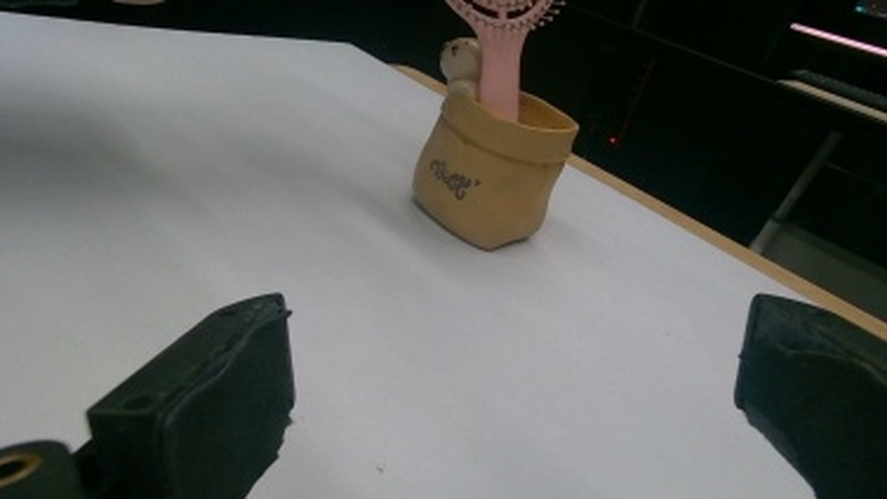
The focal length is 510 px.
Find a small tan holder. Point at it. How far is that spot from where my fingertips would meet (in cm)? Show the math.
Where the fingertips would meet: at (512, 312), depth ≈ 11.2 cm
Small tan holder: at (492, 161), depth ≈ 27.2 cm
Ahead = object depth − fingertip depth = 27.2 − 11.2 = 16.0 cm
Right of the fingertips ≈ 0.2 cm
Down from the fingertips ≈ -7.1 cm
Distance = √(ahead² + right² + down²) = √(16.0² + 0.2² + (-7.1)²) = 17.5 cm
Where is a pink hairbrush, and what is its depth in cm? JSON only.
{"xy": [499, 27], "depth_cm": 25.8}
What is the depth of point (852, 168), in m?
1.413
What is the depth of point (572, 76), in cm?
156.9
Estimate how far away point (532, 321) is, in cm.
25.8
